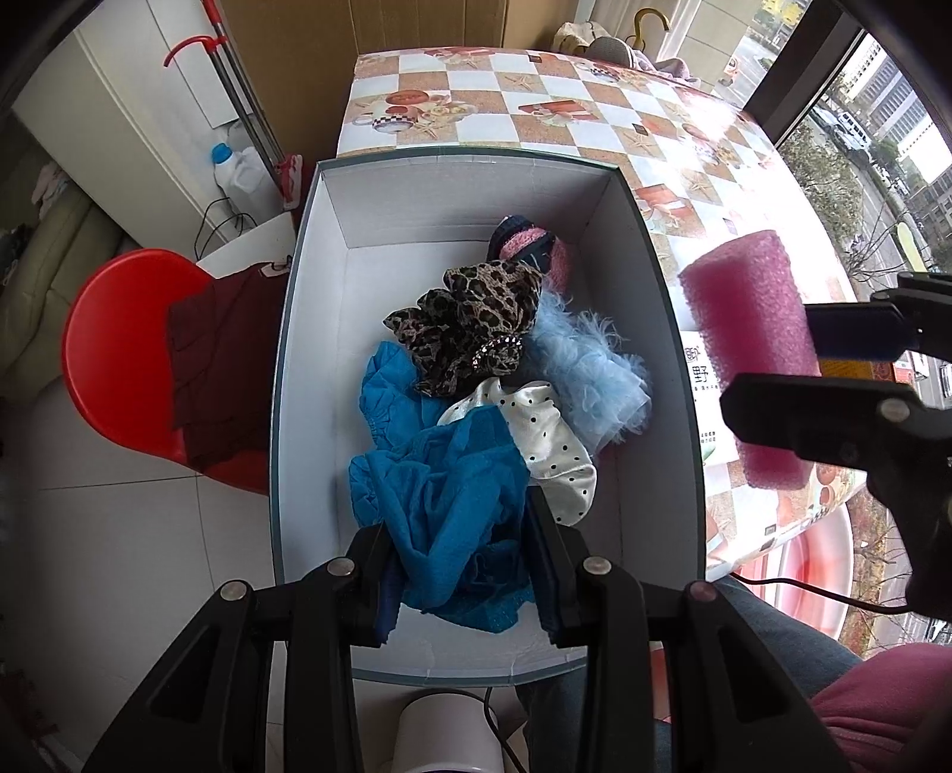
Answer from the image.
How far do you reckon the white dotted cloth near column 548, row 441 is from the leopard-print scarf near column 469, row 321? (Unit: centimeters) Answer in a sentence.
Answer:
distance from the white dotted cloth near column 548, row 441 to the leopard-print scarf near column 469, row 321 is roughly 7.9 cm
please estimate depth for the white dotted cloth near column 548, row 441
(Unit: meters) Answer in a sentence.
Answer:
Looking through the camera, the white dotted cloth near column 548, row 441 is about 0.187 m away.
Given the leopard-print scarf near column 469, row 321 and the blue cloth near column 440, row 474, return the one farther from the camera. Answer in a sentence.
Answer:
Of the leopard-print scarf near column 469, row 321 and the blue cloth near column 440, row 474, the more distant from the viewpoint is the leopard-print scarf.
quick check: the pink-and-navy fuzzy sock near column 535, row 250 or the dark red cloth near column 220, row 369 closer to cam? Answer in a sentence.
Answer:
Depth-wise, of the pink-and-navy fuzzy sock near column 535, row 250 and the dark red cloth near column 220, row 369, the nearer is the pink-and-navy fuzzy sock.
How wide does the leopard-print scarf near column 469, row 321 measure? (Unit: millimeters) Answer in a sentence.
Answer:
The leopard-print scarf near column 469, row 321 has a width of 91 mm.
